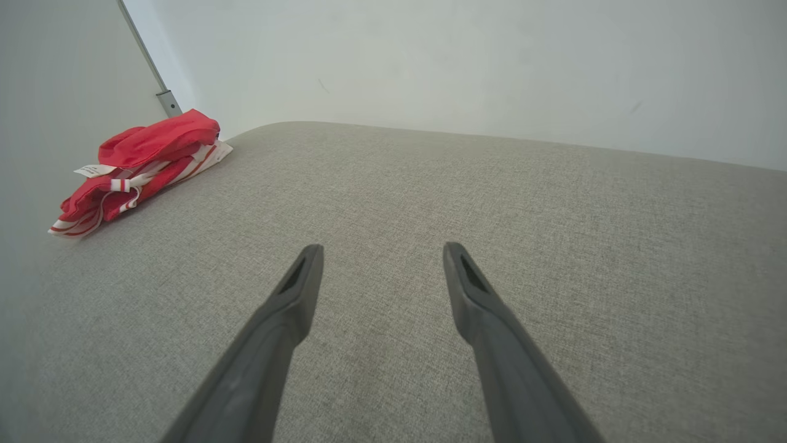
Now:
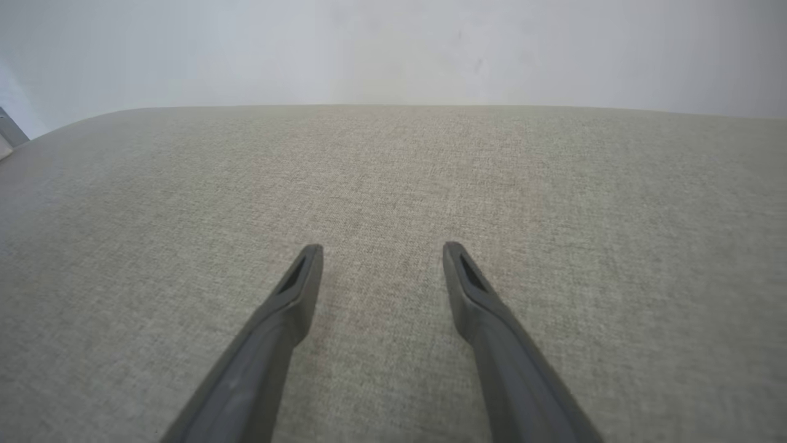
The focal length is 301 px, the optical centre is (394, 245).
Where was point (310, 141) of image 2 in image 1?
[522, 176]
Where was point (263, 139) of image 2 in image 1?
[474, 170]
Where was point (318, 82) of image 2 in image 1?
[469, 109]
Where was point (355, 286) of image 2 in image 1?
[639, 310]
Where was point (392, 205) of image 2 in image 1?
[640, 246]
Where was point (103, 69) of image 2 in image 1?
[272, 84]
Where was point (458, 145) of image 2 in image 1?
[677, 195]
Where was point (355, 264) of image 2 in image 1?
[631, 292]
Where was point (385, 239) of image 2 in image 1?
[647, 274]
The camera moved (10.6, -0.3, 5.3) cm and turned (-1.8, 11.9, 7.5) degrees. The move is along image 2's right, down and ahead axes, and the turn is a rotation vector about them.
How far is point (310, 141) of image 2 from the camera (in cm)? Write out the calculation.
Match in image 1: (522, 176)
Lens distortion: small
With the camera's turn undone = (522, 176) rotated by (1.8, -11.9, -7.5) degrees = (444, 159)
Shift in x = 444 - 310 = 134 px
Pixels from centre = 444 - 394 = 50 px
Depth = (focal length * move right - pixels from centre * move ahead) / shift = (301 * 10.6 - 50 * 5.3) / 134 = (3190.6 - 265) / 134 = 2925.6 / 134 = 21.8 cm
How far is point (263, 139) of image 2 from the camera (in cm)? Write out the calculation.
Match in image 1: (474, 170)
Lens distortion: small
With the camera's turn undone = (474, 170) rotated by (1.8, -11.9, -7.5) degrees = (400, 157)
Shift in x = 400 - 263 = 137 px
Pixels from centre = 400 - 394 = 6 px
Depth = (focal length * move right - pixels from centre * move ahead) / shift = (301 * 10.6 - 6 * 5.3) / 137 = (3190.6 - 31.8) / 137 = 3158.8 / 137 = 23.1 cm
